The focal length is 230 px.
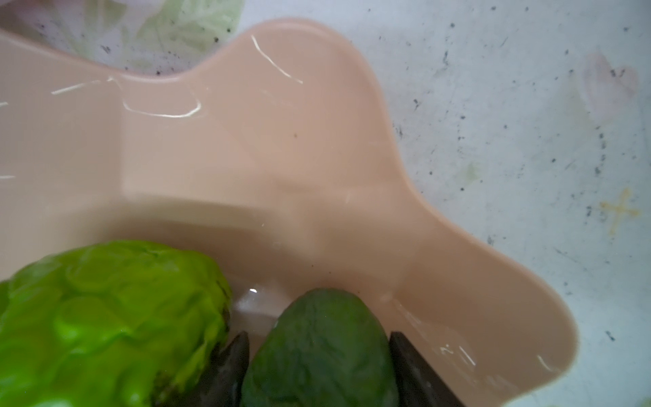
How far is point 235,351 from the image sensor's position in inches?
3.18

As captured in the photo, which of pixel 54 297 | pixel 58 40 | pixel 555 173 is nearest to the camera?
pixel 54 297

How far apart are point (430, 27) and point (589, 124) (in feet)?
0.345

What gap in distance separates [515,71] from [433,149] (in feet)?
0.192

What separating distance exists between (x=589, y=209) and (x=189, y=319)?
0.214 metres

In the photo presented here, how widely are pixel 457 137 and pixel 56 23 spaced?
0.208 meters

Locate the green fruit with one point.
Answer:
(105, 317)

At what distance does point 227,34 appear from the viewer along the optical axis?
0.114 m

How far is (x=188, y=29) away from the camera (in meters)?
0.113

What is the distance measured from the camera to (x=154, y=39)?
0.113 meters

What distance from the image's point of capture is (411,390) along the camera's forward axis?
0.072 metres

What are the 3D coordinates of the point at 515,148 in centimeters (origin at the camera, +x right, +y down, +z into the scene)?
(11.1, -3.6, 12.9)

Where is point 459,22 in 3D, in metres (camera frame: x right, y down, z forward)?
(0.074, -0.095, 0.120)

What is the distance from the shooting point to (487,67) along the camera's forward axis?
12.3cm

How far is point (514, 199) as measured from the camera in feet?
0.433

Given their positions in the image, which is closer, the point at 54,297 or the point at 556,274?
the point at 54,297

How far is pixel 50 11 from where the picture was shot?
0.359ft

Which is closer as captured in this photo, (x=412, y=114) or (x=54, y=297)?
(x=54, y=297)
